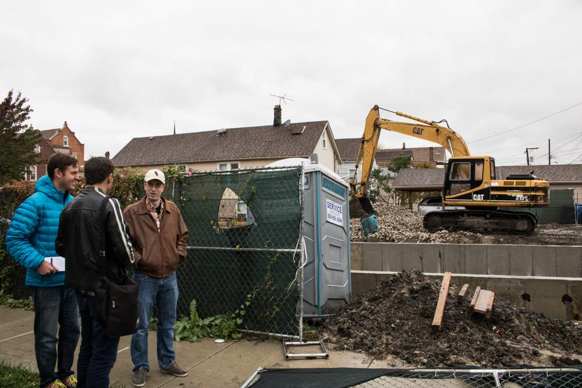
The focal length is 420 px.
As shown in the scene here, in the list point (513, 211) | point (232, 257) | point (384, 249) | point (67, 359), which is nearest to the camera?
point (67, 359)

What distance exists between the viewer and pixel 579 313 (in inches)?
252

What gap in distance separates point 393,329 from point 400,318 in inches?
9.9

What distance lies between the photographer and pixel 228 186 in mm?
5305

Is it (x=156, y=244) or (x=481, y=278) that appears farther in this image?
(x=481, y=278)

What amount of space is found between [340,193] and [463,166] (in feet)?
38.0

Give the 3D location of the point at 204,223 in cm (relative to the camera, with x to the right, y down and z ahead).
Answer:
(-113, 38, 545)

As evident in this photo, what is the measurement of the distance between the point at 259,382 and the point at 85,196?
1.96 meters

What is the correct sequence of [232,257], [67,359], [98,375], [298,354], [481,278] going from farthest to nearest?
[481,278] → [232,257] → [298,354] → [67,359] → [98,375]

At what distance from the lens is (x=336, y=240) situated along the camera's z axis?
569 cm

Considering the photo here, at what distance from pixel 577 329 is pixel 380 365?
2867 mm

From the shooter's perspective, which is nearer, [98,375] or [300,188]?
[98,375]

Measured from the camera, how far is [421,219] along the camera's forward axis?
69.1 feet

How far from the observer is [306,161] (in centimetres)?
565

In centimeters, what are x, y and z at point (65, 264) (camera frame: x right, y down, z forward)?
(-162, 51, 301)

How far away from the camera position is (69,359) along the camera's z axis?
353 cm

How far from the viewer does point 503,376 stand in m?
3.36

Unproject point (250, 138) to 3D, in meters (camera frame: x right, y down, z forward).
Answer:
(-3.12, -4.29, 32.25)

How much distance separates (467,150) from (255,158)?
636 inches

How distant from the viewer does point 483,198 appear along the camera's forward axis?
51.0 ft

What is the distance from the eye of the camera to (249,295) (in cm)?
504

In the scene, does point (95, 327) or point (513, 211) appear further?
point (513, 211)

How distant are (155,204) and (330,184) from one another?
243 centimetres
